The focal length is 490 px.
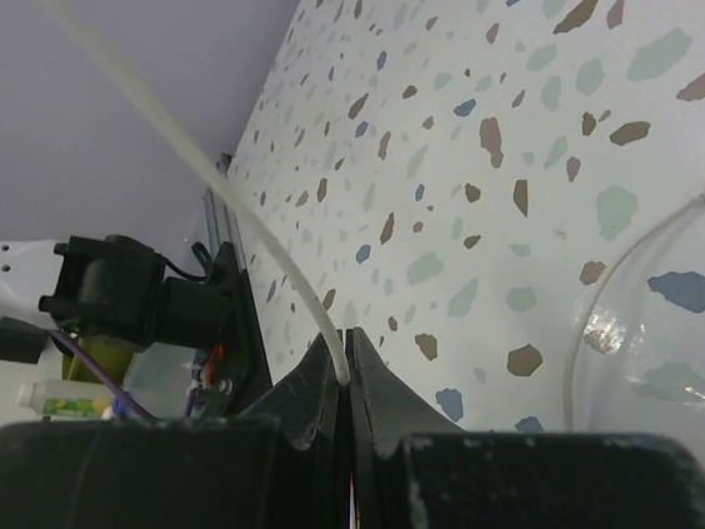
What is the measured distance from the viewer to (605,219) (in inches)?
6.88

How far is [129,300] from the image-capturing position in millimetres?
391

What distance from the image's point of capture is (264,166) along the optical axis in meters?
0.52

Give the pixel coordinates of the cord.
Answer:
(226, 190)

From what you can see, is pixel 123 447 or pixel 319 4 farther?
pixel 319 4

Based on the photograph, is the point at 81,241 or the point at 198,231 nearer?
the point at 81,241

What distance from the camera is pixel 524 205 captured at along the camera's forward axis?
20.8 cm

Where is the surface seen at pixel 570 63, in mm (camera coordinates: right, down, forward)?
(91, -84, 206)

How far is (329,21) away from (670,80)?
0.37m

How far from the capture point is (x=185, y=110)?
63.8cm

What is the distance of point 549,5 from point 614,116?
7.7cm

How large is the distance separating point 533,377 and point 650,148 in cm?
9.0

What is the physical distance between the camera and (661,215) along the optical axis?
15.8cm

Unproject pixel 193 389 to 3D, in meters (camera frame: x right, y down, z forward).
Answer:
(-0.170, 0.133, 0.517)

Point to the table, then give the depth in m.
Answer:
(594, 334), 0.167 m

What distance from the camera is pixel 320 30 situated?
0.48 meters

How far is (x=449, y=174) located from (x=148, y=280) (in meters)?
0.27

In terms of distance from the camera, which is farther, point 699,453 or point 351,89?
point 351,89

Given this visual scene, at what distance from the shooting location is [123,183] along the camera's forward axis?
0.67m
